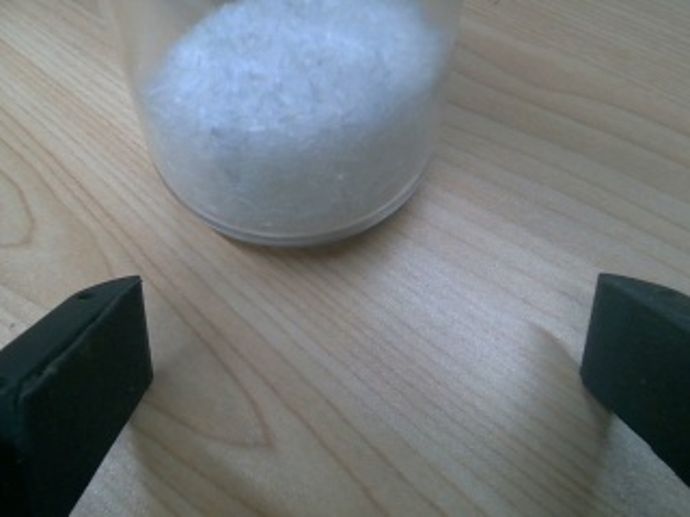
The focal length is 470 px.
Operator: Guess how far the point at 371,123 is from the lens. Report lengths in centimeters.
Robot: 10.2 centimeters
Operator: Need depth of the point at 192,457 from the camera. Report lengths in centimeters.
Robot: 10.5 centimeters
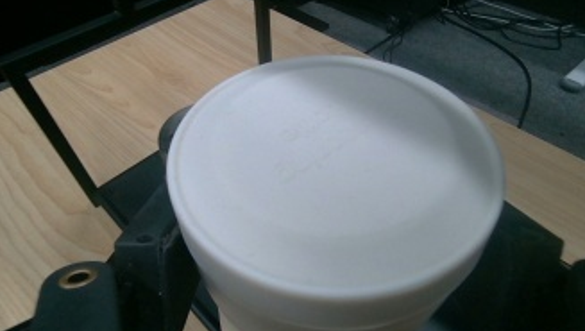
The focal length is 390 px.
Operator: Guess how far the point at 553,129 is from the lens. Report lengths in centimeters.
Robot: 144.1 centimeters
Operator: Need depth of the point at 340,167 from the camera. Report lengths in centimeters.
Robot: 6.6 centimeters
